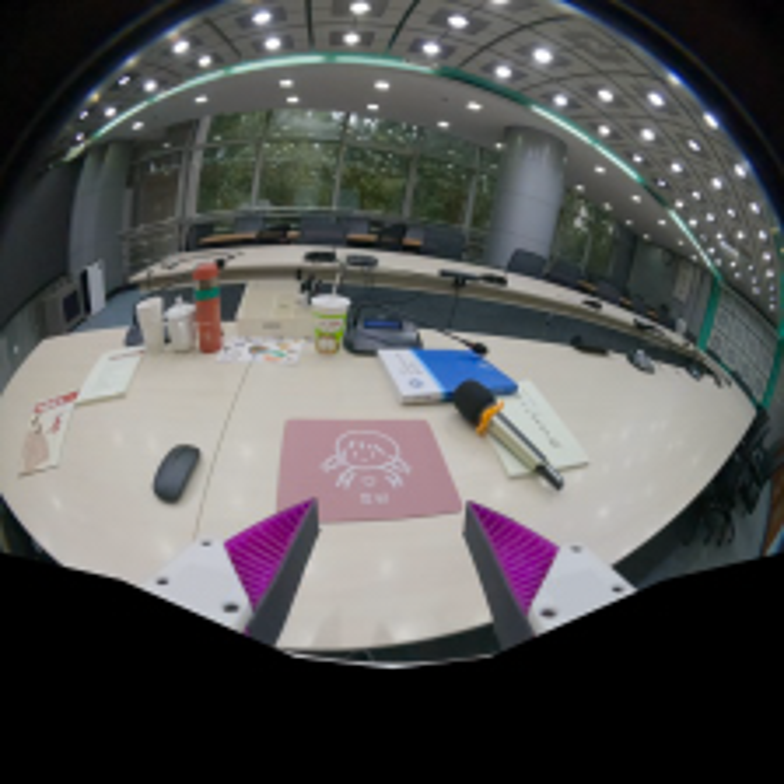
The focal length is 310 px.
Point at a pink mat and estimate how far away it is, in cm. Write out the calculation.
Position in the image: (369, 467)
Edge pixels: (281, 472), (446, 472)
Size in the image = 446 − 281 = 165 px
Actual size ≈ 25.2 cm
Depth = focal length × actual size ÷ size in the image = 310 × 25.2 ÷ 165 = 47.3 cm
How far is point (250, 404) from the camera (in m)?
0.540
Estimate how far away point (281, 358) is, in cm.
69.3
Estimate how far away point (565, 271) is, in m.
4.006
